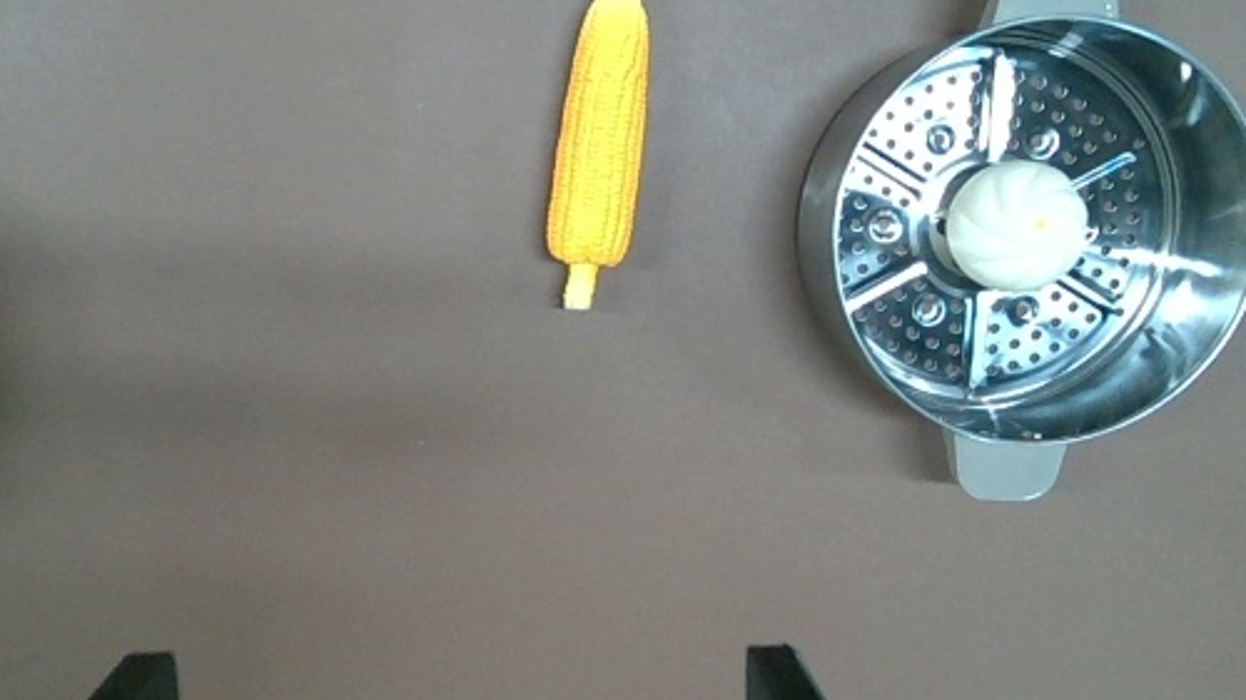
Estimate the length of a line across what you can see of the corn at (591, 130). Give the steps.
Actual size ≈ 4.6 cm
Endpoints: (562, 127), (641, 137)
Size in pixels = √((641 − 562)² + (137 − 127)²) = 80 px
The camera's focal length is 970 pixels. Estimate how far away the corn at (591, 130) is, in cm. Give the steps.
Distance = focal length × actual size / size in pixels = 970 × 4.6 / 80 = 55.8 cm
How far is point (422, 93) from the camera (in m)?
0.594
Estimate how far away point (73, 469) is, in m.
0.638
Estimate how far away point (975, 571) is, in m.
0.636
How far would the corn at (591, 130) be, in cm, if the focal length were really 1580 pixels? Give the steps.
Distance = focal length × actual size / size in pixels = 1580 × 4.6 / 80 = 90.8 cm
